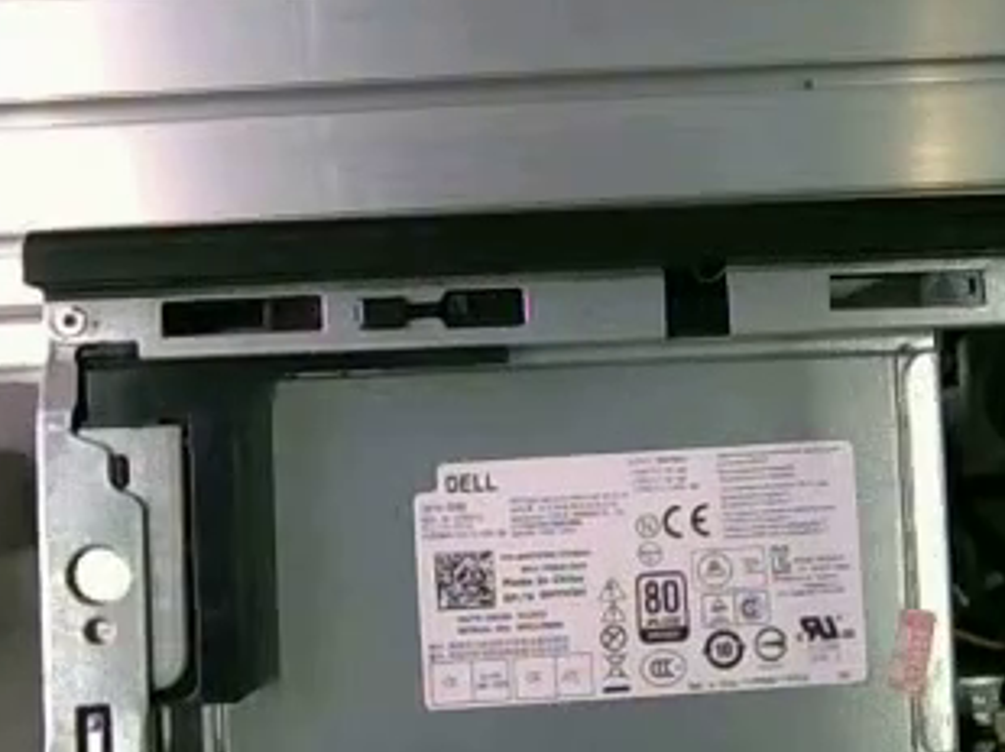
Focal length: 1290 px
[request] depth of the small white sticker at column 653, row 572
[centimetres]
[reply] 22.3 centimetres.
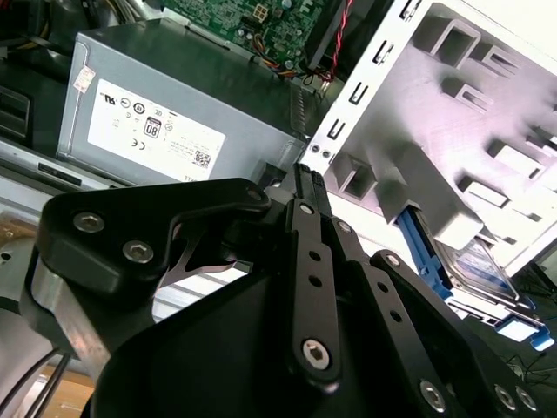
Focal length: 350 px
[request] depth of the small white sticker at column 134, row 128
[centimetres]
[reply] 20.8 centimetres.
